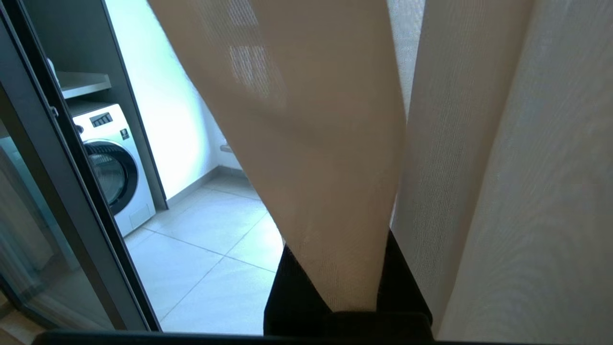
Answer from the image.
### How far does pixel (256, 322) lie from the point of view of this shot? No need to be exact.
Its depth is about 148 cm.

